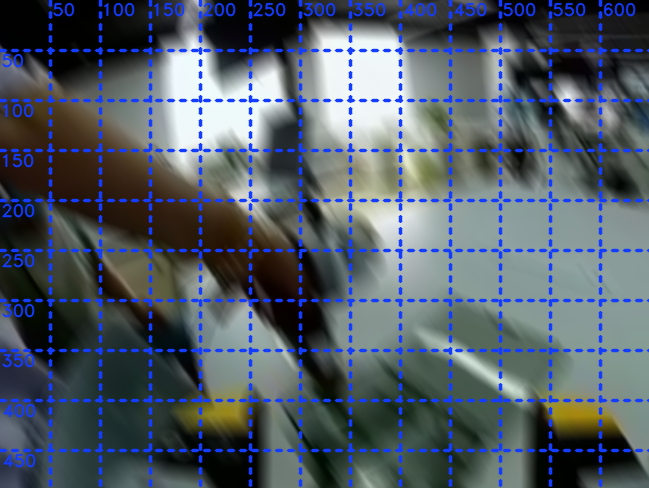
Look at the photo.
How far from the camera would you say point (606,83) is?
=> It's 1.81 meters away.
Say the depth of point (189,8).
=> About 2.75 meters from the camera.
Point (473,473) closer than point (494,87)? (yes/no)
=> Yes
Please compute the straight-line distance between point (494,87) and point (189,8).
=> I'd say 5.28 meters.
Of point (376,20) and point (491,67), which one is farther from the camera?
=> Point (491,67) is more distant.
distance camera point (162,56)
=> Its depth is about 3.56 meters.
